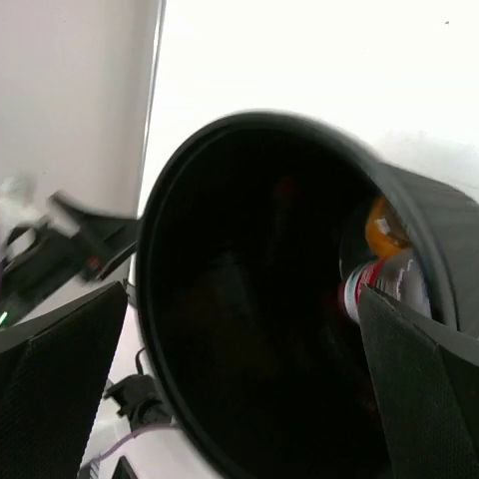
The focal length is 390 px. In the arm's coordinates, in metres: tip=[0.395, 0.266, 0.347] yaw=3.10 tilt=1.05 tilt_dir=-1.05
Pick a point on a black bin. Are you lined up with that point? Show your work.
Black bin: pixel (258, 359)
Where the gripper would land if it went straight down: (474, 248)
Offset right in the image ≈ -0.132 m
Offset up in the image ≈ -0.100 m
Image right, in the arm's axes = (cos(yaw), sin(yaw)) = (cos(3.10), sin(3.10)) = (-0.999, 0.042)
Image up, in the arm's axes = (-sin(yaw), cos(yaw)) = (-0.042, -0.999)
Move = offset right × image right + offset up × image up = -0.132 × (-0.999, 0.042) + (-0.100) × (-0.042, -0.999) = (0.136, 0.094) m
New position = tip + move = (0.395, 0.266) + (0.136, 0.094) = (0.531, 0.360) m
Length of the move = √(0.136² + 0.094²) = 0.165 m
Lined up (within 0.02 m)? 0.165 ≥ 0.02, so no
